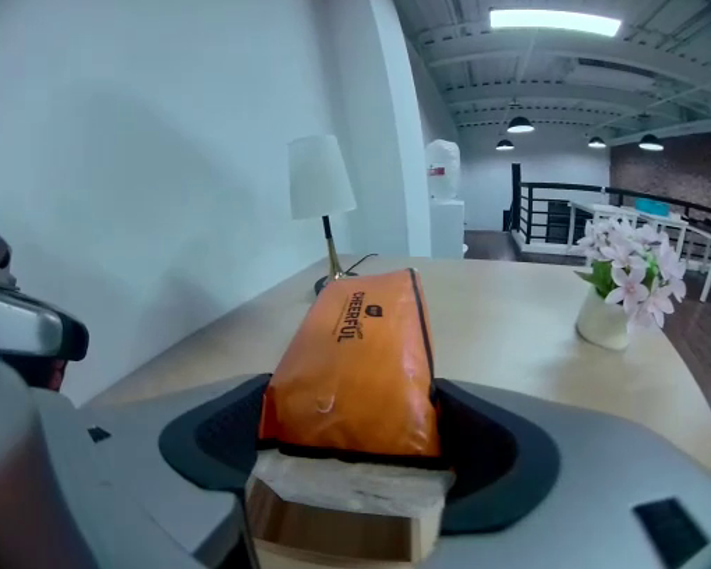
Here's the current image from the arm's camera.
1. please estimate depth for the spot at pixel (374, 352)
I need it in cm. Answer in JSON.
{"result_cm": 10.3}
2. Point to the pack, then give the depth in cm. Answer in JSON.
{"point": [353, 356], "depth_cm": 10.4}
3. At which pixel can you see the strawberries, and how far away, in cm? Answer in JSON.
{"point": null, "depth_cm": null}
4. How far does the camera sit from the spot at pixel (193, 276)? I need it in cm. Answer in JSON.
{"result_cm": 45.8}
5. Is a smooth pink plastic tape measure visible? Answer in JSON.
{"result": false}
